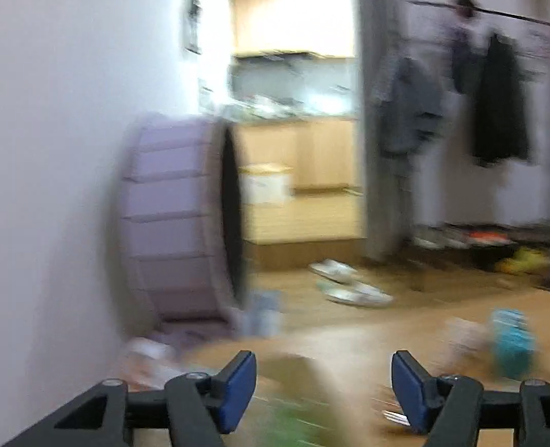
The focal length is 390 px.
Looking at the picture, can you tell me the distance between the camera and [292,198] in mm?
3391

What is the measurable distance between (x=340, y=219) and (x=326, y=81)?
1.831 meters

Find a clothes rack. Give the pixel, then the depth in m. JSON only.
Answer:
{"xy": [516, 16], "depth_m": 1.537}

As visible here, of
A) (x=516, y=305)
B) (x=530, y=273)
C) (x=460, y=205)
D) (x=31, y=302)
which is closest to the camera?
(x=516, y=305)

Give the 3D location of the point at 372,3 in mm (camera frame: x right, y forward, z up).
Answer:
(470, 1762, 1195)

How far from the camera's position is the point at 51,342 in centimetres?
79.8

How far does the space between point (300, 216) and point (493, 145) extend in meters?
1.428

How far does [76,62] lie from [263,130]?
2.583 meters

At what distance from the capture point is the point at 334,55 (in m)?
3.423

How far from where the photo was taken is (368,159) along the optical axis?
191.2cm

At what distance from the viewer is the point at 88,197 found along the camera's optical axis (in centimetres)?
104.9

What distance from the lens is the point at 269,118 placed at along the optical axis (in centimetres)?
344.3

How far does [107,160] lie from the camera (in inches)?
46.26

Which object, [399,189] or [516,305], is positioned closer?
[516,305]

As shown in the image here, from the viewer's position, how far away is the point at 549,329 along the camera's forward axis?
392 mm

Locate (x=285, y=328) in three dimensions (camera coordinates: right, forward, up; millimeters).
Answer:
(36, 1505, -420)

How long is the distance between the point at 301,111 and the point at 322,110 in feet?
0.828

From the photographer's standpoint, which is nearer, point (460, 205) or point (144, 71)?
point (144, 71)
